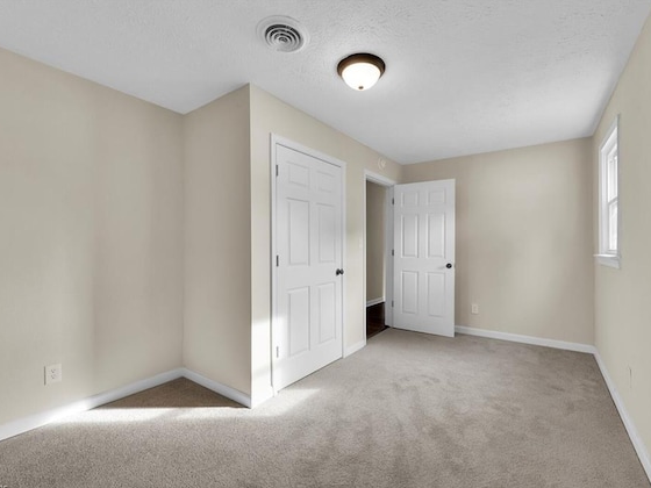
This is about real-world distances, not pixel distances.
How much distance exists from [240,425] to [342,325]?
1.51 metres

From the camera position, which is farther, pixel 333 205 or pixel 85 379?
pixel 333 205

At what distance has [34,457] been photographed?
1939 mm

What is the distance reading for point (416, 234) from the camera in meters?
4.37

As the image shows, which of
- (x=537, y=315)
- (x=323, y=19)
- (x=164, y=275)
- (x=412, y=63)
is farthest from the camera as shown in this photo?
(x=537, y=315)

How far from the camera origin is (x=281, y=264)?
2.75 metres

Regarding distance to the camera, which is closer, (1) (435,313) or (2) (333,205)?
(2) (333,205)

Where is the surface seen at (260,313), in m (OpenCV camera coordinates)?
(-0.49, 0.54, 2.56)

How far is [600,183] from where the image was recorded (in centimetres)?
300

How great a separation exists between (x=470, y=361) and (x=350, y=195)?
84.6 inches

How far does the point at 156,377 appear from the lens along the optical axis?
288 centimetres

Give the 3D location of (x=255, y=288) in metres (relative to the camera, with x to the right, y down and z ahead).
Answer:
(-0.53, 0.34, 2.51)

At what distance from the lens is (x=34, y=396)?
2.24 meters

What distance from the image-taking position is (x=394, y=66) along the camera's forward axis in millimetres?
2203

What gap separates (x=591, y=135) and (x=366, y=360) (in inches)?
135

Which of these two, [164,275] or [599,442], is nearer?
[599,442]

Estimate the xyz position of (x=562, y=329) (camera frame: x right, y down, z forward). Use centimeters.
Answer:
(273, 99, 363)

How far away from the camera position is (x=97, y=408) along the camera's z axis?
98.5 inches

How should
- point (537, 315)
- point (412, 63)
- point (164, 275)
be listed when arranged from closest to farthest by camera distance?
point (412, 63), point (164, 275), point (537, 315)

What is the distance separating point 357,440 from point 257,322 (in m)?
1.08

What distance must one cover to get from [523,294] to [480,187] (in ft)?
4.71

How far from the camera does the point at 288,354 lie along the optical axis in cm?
281

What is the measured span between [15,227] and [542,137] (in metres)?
4.73
